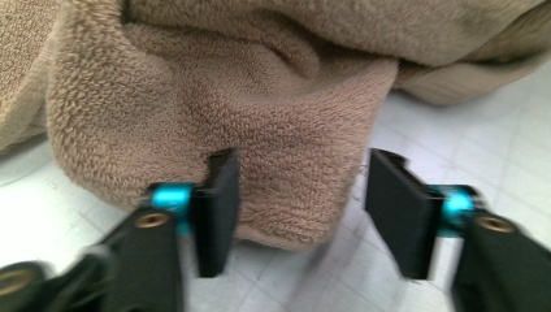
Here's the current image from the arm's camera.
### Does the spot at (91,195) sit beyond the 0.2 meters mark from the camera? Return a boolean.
false

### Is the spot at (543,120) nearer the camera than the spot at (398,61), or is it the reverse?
spot at (398,61)

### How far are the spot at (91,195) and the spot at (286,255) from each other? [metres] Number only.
0.084

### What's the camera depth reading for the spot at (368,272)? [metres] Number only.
0.111

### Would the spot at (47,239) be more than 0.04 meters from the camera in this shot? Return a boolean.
true

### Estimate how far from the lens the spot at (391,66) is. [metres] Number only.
0.121

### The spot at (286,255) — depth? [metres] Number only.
0.111

